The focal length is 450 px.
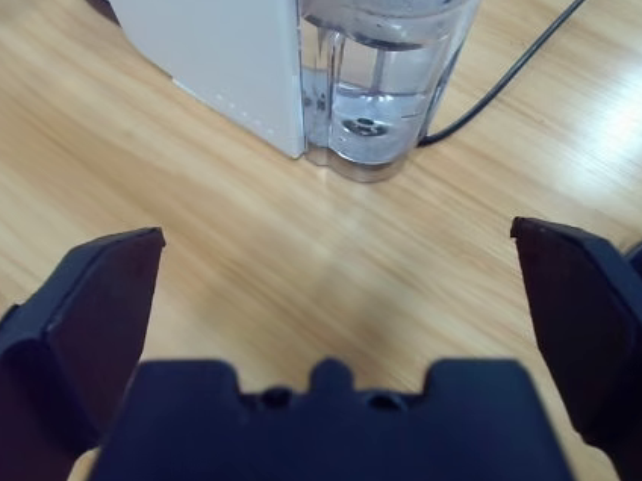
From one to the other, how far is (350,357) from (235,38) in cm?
20.0

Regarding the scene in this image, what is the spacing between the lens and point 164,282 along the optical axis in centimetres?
29.5

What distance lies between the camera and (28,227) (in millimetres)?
310

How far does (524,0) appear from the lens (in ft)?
1.327

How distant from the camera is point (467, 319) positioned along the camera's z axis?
0.942 feet

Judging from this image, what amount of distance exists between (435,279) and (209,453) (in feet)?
0.867

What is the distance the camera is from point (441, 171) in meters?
0.332

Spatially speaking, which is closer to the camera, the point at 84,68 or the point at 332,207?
the point at 332,207

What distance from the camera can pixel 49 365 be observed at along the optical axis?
0.075 metres

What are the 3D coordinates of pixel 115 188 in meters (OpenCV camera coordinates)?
(-0.146, -0.037, 0.323)

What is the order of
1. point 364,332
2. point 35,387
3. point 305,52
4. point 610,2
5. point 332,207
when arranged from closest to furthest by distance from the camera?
point 35,387
point 305,52
point 364,332
point 332,207
point 610,2

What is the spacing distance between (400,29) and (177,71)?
8.03 inches

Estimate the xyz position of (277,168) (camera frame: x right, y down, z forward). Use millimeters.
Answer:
(-32, -53, 332)

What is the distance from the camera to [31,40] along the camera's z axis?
0.380 metres

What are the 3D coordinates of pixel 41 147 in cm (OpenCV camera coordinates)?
(-20.6, -6.9, 33.7)

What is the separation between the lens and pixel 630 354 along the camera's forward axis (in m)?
0.073

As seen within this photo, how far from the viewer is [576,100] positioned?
36.0 centimetres

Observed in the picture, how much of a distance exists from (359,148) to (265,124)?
7.1 cm

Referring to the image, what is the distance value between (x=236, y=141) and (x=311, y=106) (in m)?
0.083

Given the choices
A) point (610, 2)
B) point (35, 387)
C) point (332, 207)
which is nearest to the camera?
point (35, 387)

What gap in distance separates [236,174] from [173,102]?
3.31 inches

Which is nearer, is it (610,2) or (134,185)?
(134,185)

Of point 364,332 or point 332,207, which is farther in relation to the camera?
point 332,207
